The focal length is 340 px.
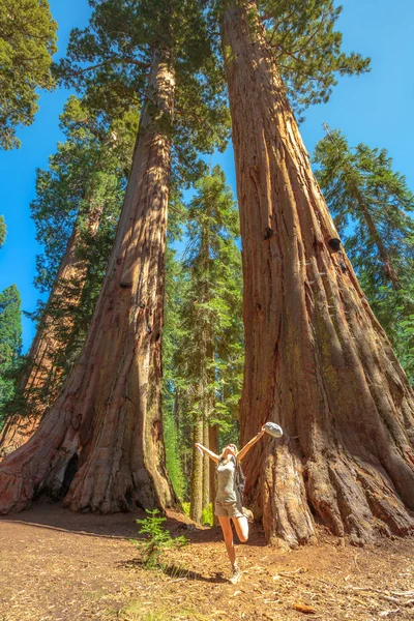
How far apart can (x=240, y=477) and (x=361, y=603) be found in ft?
4.08

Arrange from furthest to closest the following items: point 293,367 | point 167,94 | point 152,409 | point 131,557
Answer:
point 167,94 > point 152,409 > point 293,367 > point 131,557

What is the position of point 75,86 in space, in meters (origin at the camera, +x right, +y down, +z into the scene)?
(-3.64, -6.18, 9.31)

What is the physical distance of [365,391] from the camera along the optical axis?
11.5 ft

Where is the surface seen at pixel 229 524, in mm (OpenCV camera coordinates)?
(177, 1698, 2684)

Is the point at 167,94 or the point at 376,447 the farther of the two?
the point at 167,94

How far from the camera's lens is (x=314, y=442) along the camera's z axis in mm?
3391

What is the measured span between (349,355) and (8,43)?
14.1m

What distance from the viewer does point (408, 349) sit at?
9.65 m

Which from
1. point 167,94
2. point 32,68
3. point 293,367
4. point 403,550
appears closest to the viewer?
point 403,550

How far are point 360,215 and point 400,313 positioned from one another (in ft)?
12.3

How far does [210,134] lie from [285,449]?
10888 millimetres

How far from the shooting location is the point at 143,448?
5363mm

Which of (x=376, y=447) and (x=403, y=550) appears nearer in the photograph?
(x=403, y=550)

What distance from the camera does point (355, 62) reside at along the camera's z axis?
765 centimetres

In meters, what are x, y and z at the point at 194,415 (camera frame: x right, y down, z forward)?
(-0.39, 3.18, 10.21)

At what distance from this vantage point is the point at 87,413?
559cm

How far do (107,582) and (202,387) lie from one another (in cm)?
821

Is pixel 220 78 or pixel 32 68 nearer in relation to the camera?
pixel 220 78

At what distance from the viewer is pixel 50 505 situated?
15.8ft

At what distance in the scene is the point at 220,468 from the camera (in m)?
2.94

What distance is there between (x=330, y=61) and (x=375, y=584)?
9606mm

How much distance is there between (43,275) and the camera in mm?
13250
